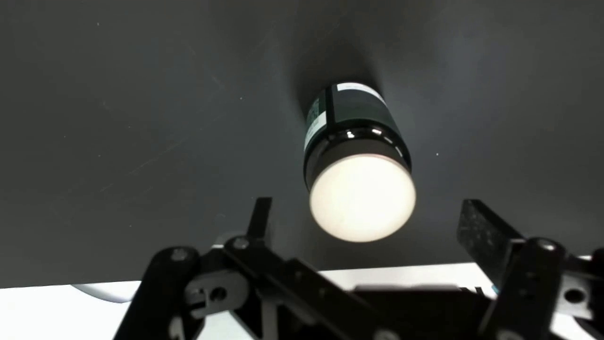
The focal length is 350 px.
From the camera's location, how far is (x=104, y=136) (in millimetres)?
295

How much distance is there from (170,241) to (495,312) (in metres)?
0.33

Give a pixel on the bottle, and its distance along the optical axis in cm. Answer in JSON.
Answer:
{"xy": [360, 113], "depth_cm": 20.1}

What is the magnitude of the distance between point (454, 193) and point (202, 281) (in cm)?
26.7

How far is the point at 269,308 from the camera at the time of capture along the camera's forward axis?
0.09 m

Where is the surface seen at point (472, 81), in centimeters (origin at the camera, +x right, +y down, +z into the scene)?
(12.8, -6.8, 26.2)

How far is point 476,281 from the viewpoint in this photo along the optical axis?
34.8 centimetres

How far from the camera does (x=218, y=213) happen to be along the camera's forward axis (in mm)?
333

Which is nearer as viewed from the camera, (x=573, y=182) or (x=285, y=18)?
(x=285, y=18)

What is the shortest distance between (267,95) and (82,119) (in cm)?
15.7

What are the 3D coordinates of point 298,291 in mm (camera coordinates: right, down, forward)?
(-1, 29, 85)

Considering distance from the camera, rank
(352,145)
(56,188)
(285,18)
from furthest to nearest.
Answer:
(56,188) > (285,18) > (352,145)

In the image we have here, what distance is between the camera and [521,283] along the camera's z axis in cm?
8.9

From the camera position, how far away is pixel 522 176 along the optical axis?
0.993ft

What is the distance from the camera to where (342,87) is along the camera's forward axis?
0.25 m

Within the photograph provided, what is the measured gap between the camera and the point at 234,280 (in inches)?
4.34

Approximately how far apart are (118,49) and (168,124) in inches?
2.55

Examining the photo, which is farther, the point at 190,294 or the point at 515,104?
the point at 515,104
